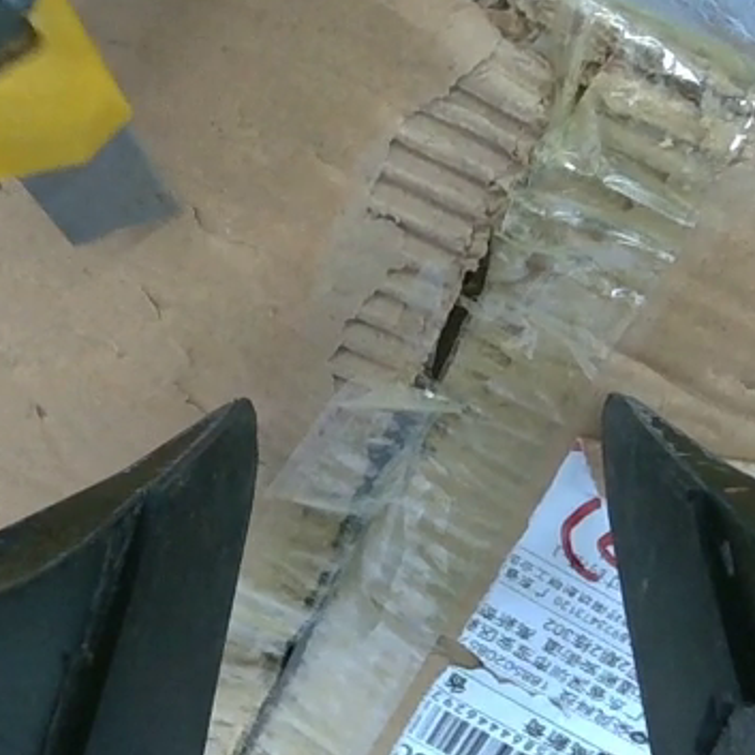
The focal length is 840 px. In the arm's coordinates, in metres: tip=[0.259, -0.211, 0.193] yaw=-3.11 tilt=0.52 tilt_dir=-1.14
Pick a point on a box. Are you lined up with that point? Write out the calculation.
Box: pixel (490, 197)
Spot straight below the gripper: (428, 418)
Error right in the image ≈ 0.010 m
Error up in the image ≈ 0.042 m
Image right, in the arm's axes = (cos(yaw), sin(yaw)) = (cos(-3.11), sin(-3.11)) = (-1.000, -0.032)
Image up, in the arm's axes = (-sin(yaw), cos(yaw)) = (0.032, -1.000)
Move = error right × image right + error up × image up = 0.010 × (-1.000, -0.032) + 0.042 × (0.032, -1.000) = (-0.009, -0.042) m
Target = tip + move = (0.259, -0.211) + (-0.009, -0.042) = (0.250, -0.253) m
Distance to move = √((-0.009)² + (-0.042)²) = 0.043 m
Lined up (within 0.02 m)? 0.043 ≥ 0.02, so no
